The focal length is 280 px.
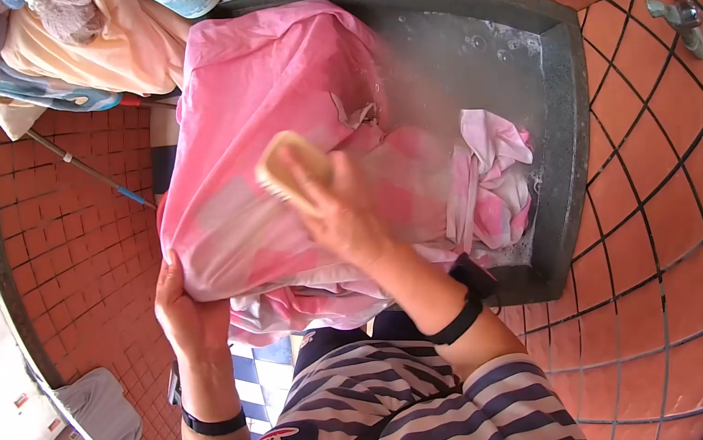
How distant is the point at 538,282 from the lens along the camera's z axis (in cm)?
46.9

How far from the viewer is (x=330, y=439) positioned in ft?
0.740

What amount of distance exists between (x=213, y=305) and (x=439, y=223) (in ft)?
1.219

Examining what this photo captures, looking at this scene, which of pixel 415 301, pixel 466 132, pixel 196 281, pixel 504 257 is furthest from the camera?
pixel 504 257

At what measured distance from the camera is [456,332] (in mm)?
286

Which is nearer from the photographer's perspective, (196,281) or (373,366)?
(196,281)

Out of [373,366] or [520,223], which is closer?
[373,366]

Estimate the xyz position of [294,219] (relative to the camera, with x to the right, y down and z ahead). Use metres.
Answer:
(-0.065, 0.000, 0.321)

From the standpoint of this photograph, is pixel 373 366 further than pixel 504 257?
No

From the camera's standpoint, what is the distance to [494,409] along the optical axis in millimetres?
196

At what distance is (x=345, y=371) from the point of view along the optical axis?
38.2cm

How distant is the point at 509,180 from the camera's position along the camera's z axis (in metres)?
0.494

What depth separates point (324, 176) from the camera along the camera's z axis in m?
0.304

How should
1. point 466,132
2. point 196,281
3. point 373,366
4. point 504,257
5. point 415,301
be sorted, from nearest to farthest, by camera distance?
point 196,281 → point 415,301 → point 373,366 → point 466,132 → point 504,257

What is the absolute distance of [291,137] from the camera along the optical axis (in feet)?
0.967

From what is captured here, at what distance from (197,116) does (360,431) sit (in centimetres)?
42.1

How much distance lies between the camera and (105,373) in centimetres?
70.5

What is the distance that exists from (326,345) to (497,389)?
42.6 cm

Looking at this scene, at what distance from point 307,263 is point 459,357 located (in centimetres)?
21.1

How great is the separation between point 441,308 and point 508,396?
0.129 metres

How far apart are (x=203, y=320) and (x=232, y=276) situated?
0.056m

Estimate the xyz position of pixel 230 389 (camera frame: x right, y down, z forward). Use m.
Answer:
(-0.131, 0.192, 0.254)

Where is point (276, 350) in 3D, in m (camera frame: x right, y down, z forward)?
(-0.390, 0.703, 1.369)
